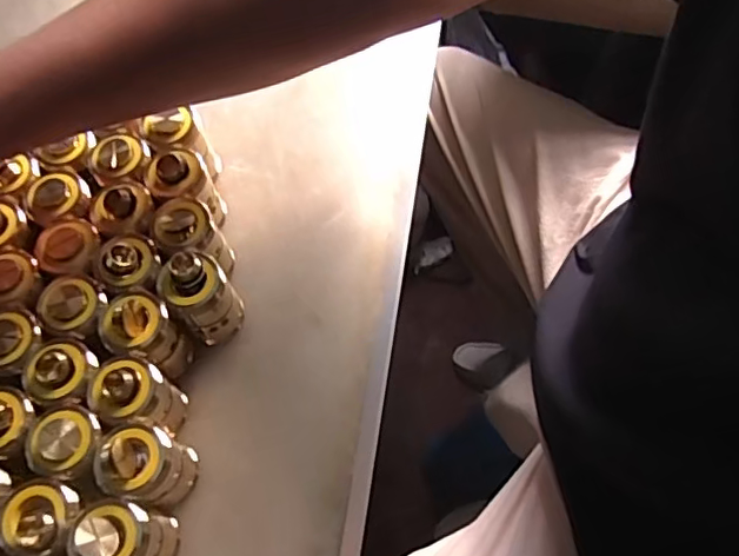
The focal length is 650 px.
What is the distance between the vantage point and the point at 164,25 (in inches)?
12.95

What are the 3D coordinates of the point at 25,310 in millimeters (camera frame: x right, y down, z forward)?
(-203, 19, 386)

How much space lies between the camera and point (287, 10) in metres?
0.343

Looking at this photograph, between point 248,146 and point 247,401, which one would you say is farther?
point 248,146

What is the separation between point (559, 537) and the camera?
0.534 m

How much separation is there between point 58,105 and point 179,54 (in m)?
0.066

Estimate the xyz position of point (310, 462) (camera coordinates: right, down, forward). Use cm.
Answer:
(-3.6, 11.3, 40.2)

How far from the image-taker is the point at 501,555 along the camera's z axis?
1.756ft

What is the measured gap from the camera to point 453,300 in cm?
120.9

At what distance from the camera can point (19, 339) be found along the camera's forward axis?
0.377 metres

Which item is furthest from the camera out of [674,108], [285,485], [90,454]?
[285,485]

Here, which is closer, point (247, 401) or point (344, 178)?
point (247, 401)

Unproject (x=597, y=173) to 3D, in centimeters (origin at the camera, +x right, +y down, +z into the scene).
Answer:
(21.2, -9.7, 61.1)

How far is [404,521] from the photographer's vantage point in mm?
978

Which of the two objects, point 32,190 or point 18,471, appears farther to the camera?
point 32,190

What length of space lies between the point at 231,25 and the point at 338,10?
57 mm

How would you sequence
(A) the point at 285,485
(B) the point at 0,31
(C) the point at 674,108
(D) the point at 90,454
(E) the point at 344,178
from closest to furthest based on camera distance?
1. (C) the point at 674,108
2. (D) the point at 90,454
3. (A) the point at 285,485
4. (E) the point at 344,178
5. (B) the point at 0,31

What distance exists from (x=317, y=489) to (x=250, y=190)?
217 mm

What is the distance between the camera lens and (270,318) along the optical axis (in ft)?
1.435

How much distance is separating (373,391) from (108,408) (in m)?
0.157

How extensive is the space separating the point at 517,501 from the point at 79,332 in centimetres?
38.9

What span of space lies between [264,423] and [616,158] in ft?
1.327

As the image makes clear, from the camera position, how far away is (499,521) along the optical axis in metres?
0.559
